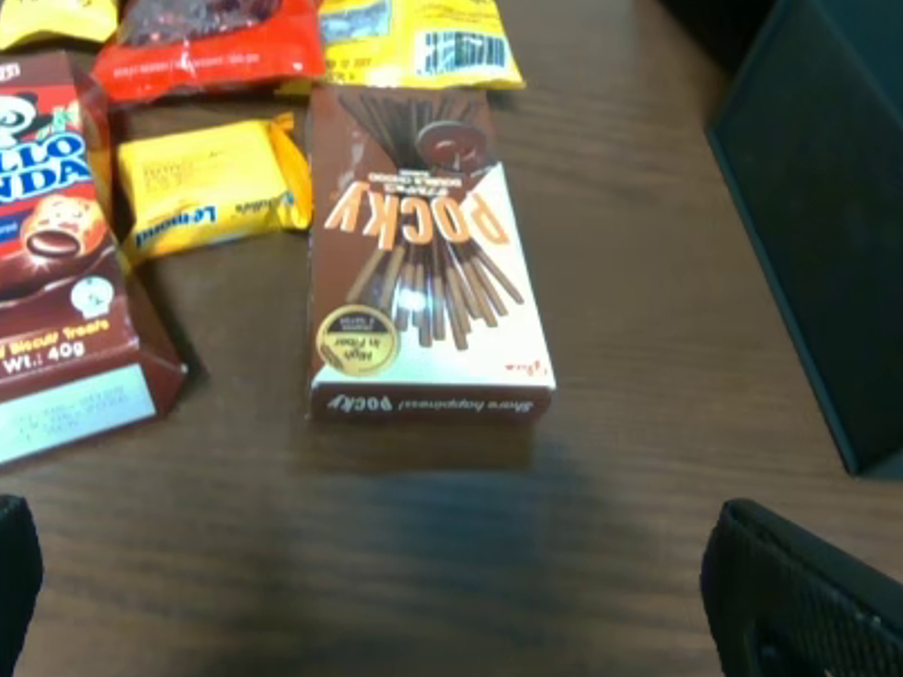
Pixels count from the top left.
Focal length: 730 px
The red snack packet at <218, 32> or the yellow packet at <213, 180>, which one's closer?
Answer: I'd say the yellow packet.
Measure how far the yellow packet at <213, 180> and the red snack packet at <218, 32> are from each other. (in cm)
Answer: Roughly 8.1 centimeters.
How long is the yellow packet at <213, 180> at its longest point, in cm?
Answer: I'd say 6.5 centimeters.
